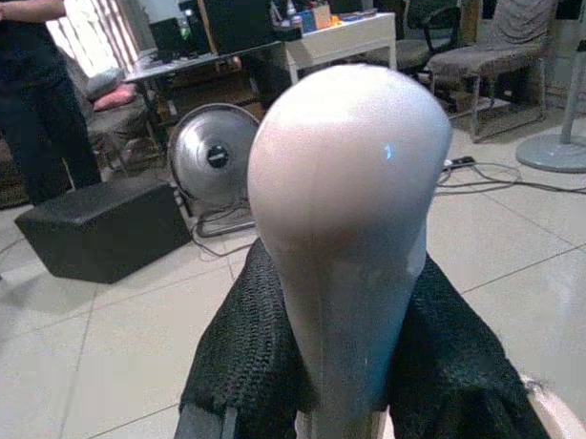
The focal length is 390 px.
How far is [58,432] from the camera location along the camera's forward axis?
946 millimetres

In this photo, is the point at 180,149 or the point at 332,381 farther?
the point at 180,149

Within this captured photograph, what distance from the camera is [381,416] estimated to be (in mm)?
79

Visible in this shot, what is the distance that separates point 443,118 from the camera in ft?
0.204

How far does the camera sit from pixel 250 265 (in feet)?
0.248

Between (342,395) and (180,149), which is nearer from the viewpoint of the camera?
(342,395)

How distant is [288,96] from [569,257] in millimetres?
1273

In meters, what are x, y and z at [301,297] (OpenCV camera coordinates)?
(0.001, 0.011, 0.055)

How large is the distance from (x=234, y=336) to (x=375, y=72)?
4.7 cm

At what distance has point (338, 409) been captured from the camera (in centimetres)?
6.9

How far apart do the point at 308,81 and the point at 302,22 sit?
5.418 feet

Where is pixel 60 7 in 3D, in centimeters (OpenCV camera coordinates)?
(-85.0, -77.7, 143.4)

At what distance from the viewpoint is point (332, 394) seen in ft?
0.216

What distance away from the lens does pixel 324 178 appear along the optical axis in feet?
0.183

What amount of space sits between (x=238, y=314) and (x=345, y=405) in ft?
0.083

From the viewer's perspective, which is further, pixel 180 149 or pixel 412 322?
pixel 180 149

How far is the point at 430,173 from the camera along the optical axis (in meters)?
0.060
